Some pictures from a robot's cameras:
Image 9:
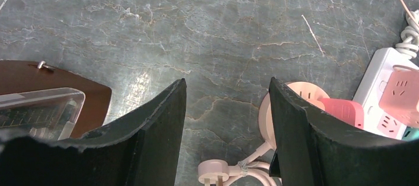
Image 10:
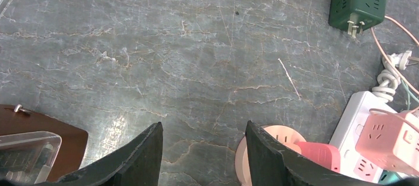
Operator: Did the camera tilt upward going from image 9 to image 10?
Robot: yes
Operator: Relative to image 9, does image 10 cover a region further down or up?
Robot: up
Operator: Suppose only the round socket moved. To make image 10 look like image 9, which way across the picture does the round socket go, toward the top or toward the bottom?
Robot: toward the top
